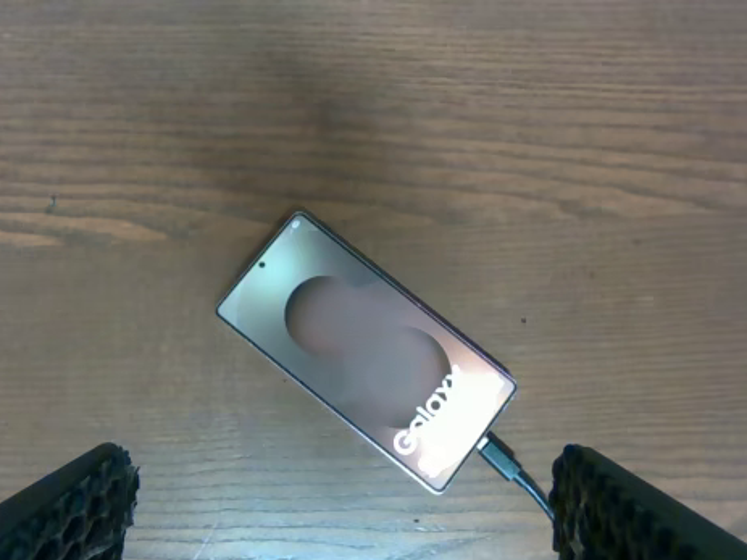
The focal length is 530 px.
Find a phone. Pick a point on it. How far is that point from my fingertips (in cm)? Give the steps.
Where the fingertips would meet: at (342, 476), depth ≈ 9.5 cm
Phone: at (320, 309), depth ≈ 29.5 cm
Forward = object depth - fingertip depth = 29.5 - 9.5 = 20.0 cm
Right of the fingertips ≈ -1.5 cm
Down from the fingertips ≈ -2.4 cm
Distance = √(forward² + right² + down²) = √(20.0² + (-1.5)² + (-2.4)²) = 20.2 cm
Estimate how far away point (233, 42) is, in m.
0.329
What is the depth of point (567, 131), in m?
0.337
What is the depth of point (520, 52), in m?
0.344
